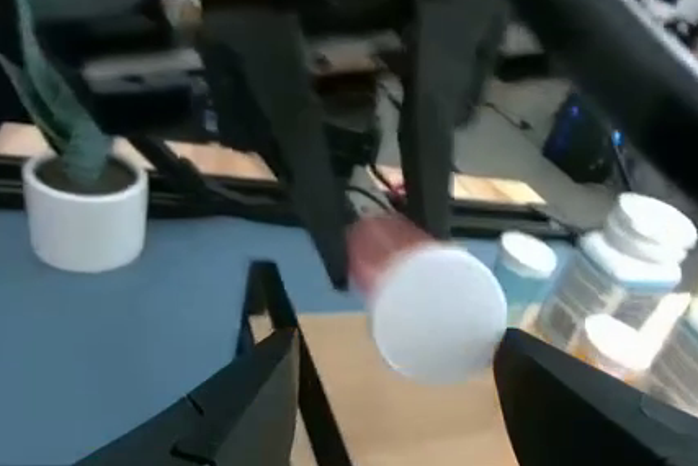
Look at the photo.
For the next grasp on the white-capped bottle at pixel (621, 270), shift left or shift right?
right
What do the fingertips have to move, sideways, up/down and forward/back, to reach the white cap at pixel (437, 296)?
right by 0.4 centimetres, up by 1.6 centimetres, back by 0.6 centimetres
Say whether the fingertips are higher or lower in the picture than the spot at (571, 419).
higher
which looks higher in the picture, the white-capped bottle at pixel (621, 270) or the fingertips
the white-capped bottle at pixel (621, 270)
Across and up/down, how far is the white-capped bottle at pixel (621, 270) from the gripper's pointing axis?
right by 11.6 centimetres, down by 3.4 centimetres
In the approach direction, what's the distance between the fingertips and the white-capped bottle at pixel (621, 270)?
14.0 centimetres
